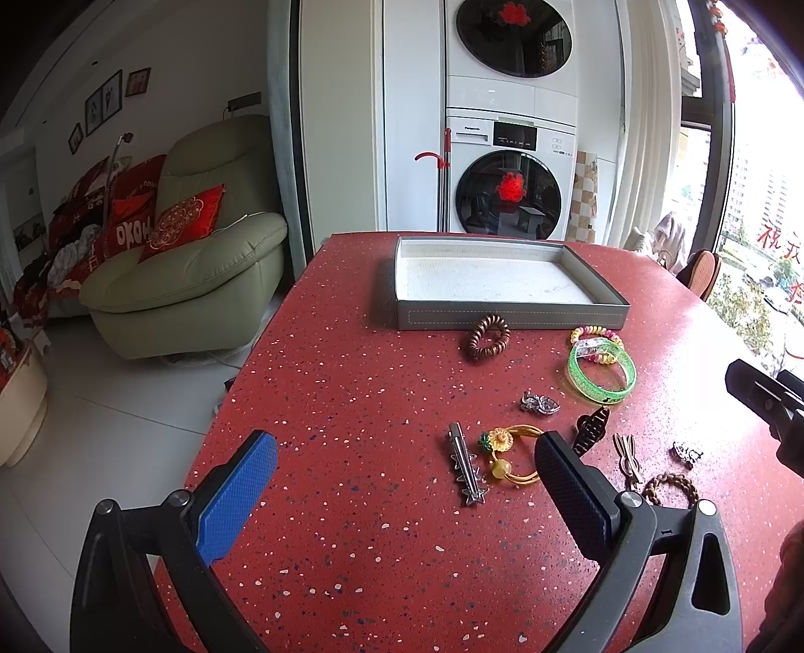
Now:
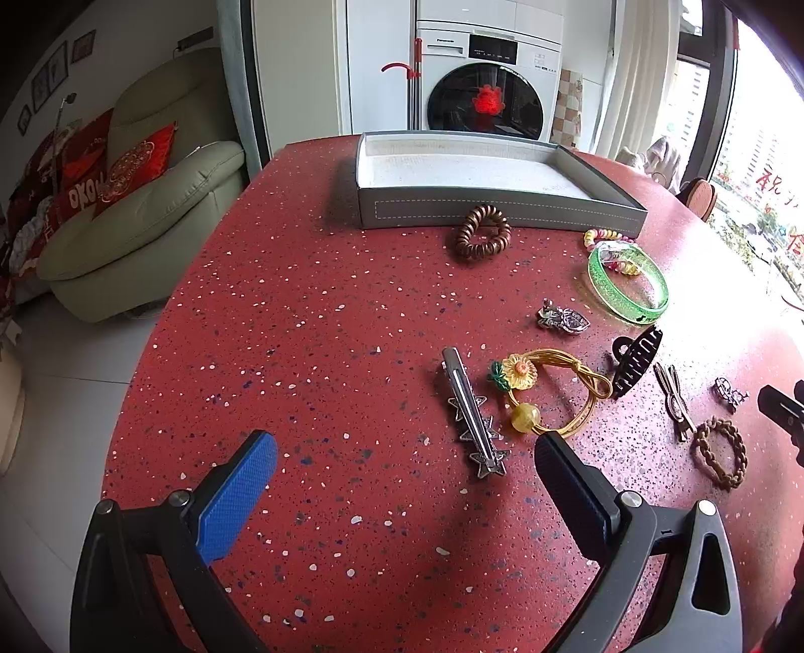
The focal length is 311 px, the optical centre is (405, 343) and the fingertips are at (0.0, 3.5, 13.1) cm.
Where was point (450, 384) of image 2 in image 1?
[453, 446]
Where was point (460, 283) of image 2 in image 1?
[467, 377]
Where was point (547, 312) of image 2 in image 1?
[527, 399]
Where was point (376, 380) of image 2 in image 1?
[404, 441]
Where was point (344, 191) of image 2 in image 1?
[383, 294]
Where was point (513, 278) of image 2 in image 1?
[507, 373]
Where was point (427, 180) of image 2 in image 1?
[449, 287]
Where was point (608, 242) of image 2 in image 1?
[589, 339]
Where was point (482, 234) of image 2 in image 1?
[488, 337]
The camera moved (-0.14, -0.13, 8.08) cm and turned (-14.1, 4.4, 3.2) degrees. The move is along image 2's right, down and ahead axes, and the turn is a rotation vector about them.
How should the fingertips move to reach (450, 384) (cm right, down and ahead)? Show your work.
In image 1: (453, 446)
Lens distortion: too large to triangulate
Depth ≈ 15.0 cm
Right of the camera = (x - centre x) * depth / focal length = (450 - 405) * 15.0 / 311 = 2.2 cm
Down from the camera = (y - centre y) * depth / focal length = (384 - 343) * 15.0 / 311 = 2.0 cm
Offset = (right, down, depth) - fingertips = (2.2, 2.0, 15.0) - (0.0, 3.5, 13.1) = (2.2, -1.5, 1.9) cm
Between the fingers? no
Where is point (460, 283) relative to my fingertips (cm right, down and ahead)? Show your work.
In image 1: (467, 377)
Lens distortion: small
Corrected for the turn = (467, 377) rotated by (14.1, -4.4, -3.2) degrees = (442, 297)
Parallax in x = 442 - 460 = -18 px
Pixels from centre = 442 - 405 = 37 px
Depth = (focal length * move right - pixels from centre * move ahead) / parallax = (311 * (-0.14) - 37 * 8.08) / (-18) = (-43.54 - 298.96) / (-18) = -342.5 / (-18) = 19.0 cm
Right of the camera = (x - centre x) * depth / focal length = (460 - 405) * 19.0 / 311 = 3.4 cm
Down from the camera = (y - centre y) * depth / focal length = (283 - 343) * 19.0 / 311 = -3.7 cm
Offset = (right, down, depth) - fingertips = (3.4, -3.7, 19.0) - (0.0, 3.5, 13.1) = (3.4, -7.2, 5.9) cm
Between the fingers? no
